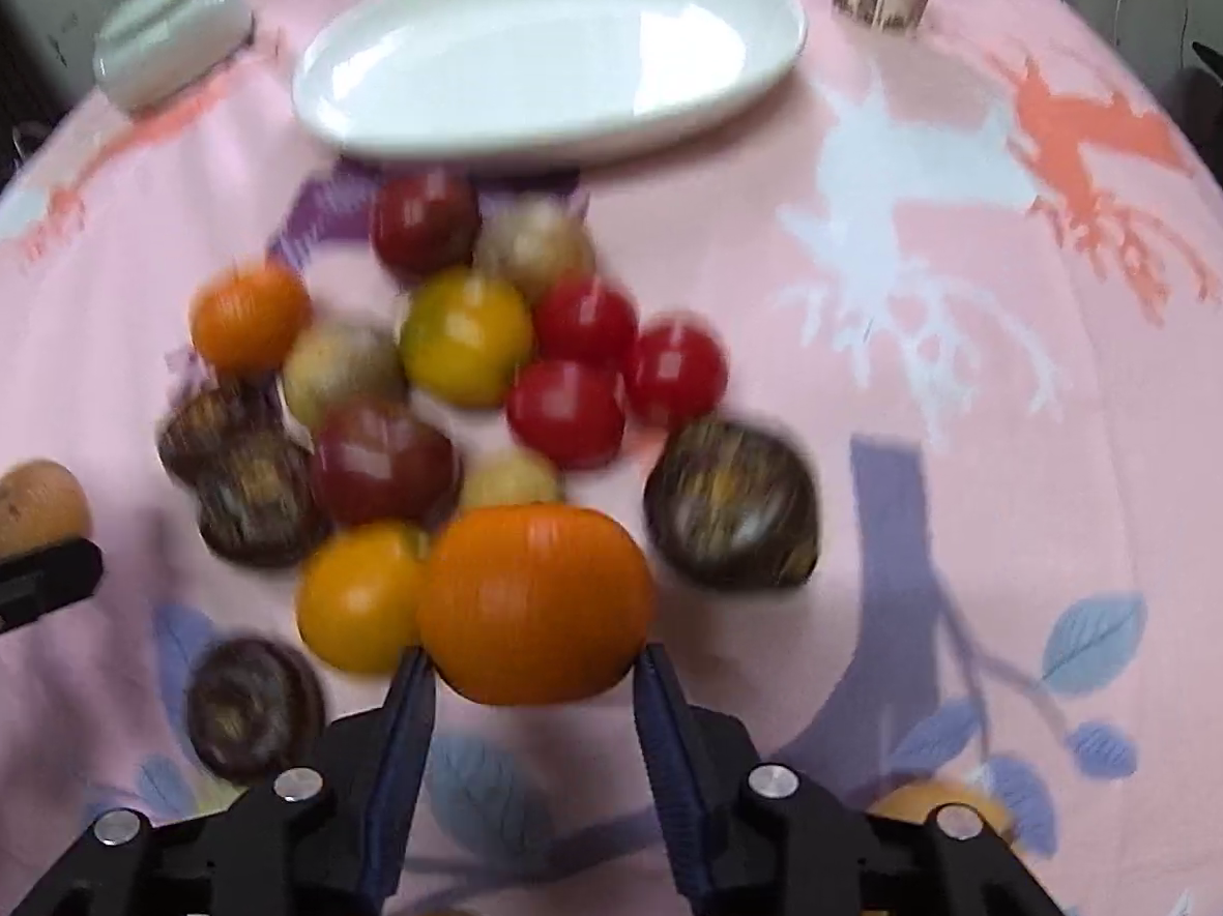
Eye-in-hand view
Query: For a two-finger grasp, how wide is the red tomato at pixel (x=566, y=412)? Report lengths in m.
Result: Approximately 0.032 m.
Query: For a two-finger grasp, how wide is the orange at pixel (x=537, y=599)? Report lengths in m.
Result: Approximately 0.043 m.
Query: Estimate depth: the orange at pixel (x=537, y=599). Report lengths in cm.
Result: Approximately 10.7 cm.
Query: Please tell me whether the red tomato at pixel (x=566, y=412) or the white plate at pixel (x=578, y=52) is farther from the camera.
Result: The white plate.
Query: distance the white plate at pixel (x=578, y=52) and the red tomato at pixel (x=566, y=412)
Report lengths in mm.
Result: Approximately 236 mm.
